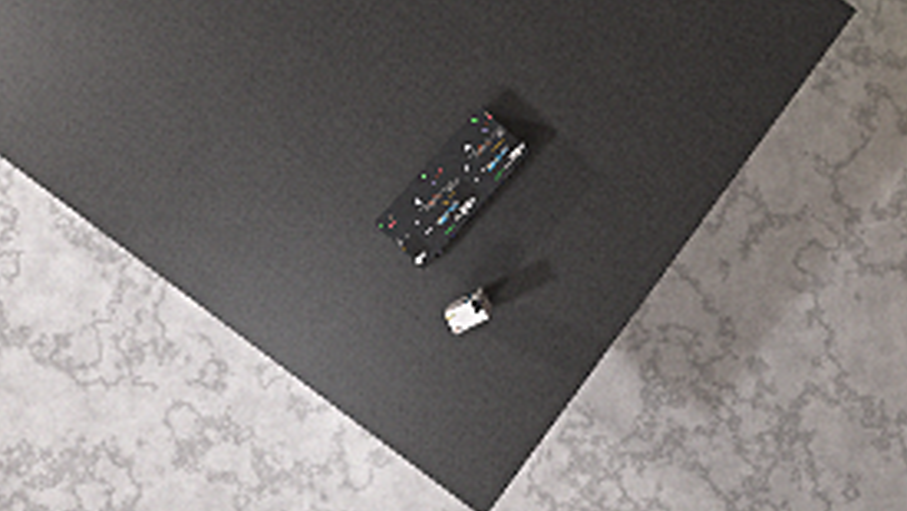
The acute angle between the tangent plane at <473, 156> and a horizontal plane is 0°.
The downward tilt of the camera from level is 85°.
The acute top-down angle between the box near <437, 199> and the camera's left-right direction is 48°.
